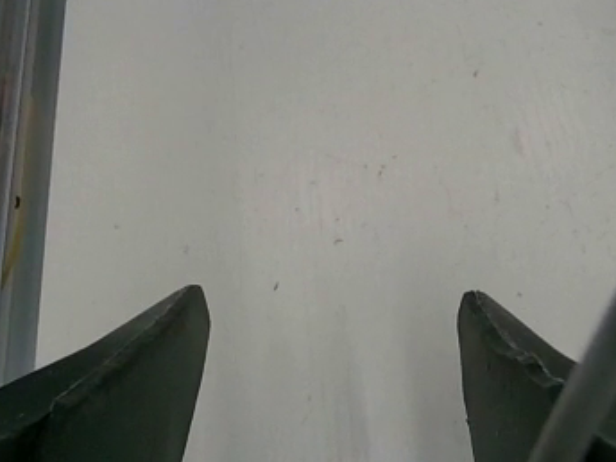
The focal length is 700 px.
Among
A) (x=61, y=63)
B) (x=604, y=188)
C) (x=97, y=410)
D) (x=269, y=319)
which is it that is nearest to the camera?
(x=97, y=410)

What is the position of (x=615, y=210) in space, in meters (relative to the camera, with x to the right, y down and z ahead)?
(0.110, -0.007, 0.243)

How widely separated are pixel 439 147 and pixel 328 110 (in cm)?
5.4

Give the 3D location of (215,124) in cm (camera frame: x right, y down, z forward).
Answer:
(-4.1, -4.8, 31.9)

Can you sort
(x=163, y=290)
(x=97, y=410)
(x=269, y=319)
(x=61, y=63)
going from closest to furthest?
(x=97, y=410) < (x=269, y=319) < (x=163, y=290) < (x=61, y=63)

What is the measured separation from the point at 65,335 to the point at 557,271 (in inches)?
7.87

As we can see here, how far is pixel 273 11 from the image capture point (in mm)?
337

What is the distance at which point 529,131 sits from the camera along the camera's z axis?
0.27 m

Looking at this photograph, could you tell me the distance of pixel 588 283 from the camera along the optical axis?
0.24 m

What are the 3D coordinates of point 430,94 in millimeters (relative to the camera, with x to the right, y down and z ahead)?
(51, -57, 289)

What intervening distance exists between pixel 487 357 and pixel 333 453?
13.9cm

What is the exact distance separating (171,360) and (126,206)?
0.670 feet

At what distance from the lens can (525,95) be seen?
0.27 meters

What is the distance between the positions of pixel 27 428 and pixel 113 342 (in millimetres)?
35

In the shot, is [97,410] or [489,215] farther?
[489,215]

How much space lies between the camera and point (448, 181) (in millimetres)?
269

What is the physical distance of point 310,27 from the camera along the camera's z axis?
0.33 meters

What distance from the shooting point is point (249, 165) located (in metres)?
0.30

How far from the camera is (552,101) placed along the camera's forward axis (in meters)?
0.27

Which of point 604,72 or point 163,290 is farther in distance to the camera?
point 163,290

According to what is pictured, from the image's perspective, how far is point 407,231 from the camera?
0.27 meters

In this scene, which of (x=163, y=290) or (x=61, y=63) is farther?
(x=61, y=63)

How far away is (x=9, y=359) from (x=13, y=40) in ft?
0.61
